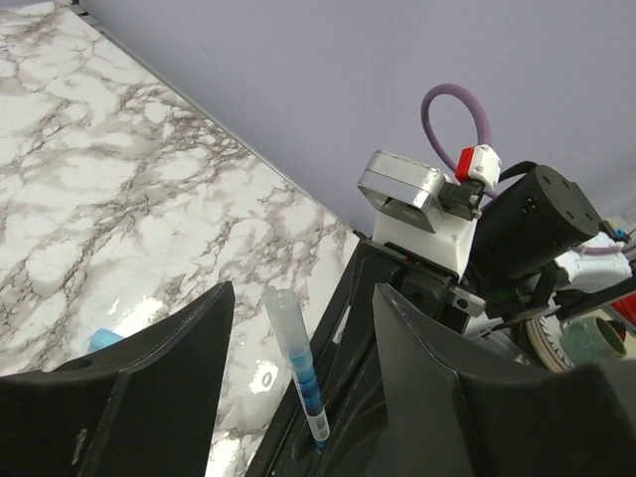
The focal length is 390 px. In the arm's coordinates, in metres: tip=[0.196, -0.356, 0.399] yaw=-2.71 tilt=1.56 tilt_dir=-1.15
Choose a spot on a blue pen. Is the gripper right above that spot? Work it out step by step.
Blue pen: pixel (292, 323)
Spot straight below the gripper: (134, 458)
Gap right in the image ≈ -0.002 m
Gap up in the image ≈ -0.012 m, ignoring height (the point only appears above the landing spot because of the viewpoint)
Image right, in the arm's axes = (cos(yaw), sin(yaw)) = (cos(-2.71), sin(-2.71)) = (-0.908, -0.418)
Image up, in the arm's axes = (-sin(yaw), cos(yaw)) = (0.418, -0.908)
Move = gap right × image right + gap up × image up = -0.002 × (-0.908, -0.418) + (-0.012) × (0.418, -0.908) = (-0.003, 0.012) m
New position = tip + move = (0.196, -0.356) + (-0.003, 0.012) = (0.193, -0.344) m
Length of the move = √((-0.003)² + 0.012²) = 0.012 m
Lined up (within 0.02 m)? 0.012 < 0.02, so yes
